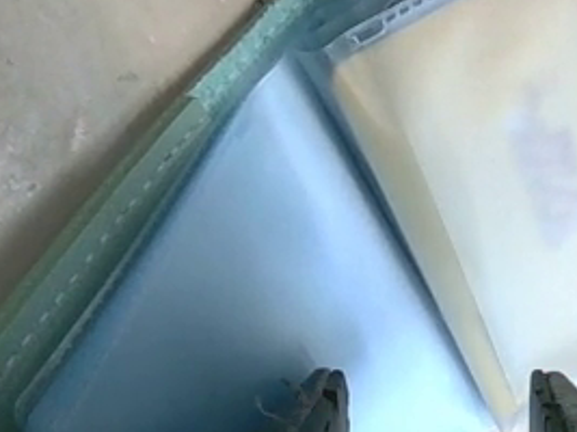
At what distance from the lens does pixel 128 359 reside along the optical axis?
12.2 centimetres

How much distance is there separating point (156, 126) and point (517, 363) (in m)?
0.08

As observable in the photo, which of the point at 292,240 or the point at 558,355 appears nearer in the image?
the point at 292,240

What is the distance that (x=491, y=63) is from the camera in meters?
0.14

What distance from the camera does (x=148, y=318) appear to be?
0.12 metres

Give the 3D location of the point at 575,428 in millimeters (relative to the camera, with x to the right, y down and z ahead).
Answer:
(35, 26, 110)

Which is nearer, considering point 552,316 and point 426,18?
point 426,18

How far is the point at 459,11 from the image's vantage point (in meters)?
0.13

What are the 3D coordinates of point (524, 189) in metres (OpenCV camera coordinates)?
(0.039, -0.004, 0.150)

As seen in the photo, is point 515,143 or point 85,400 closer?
point 85,400

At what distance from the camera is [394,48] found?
133mm

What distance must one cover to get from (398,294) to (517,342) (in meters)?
0.03

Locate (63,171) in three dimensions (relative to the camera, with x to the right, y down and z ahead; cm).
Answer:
(-2.6, -0.5, 11.8)

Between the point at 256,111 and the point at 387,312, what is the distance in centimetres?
4.6

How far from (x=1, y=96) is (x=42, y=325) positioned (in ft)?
0.09

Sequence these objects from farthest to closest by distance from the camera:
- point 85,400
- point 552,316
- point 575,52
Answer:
point 552,316 > point 575,52 > point 85,400

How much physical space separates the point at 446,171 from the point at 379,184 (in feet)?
0.04

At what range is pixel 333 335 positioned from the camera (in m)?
0.15

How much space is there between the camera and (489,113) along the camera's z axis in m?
0.14

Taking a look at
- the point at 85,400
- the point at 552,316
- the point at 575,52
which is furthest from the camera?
the point at 552,316

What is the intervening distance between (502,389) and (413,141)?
0.06m

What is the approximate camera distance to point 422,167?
14.3cm

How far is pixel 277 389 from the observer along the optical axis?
14.1 centimetres
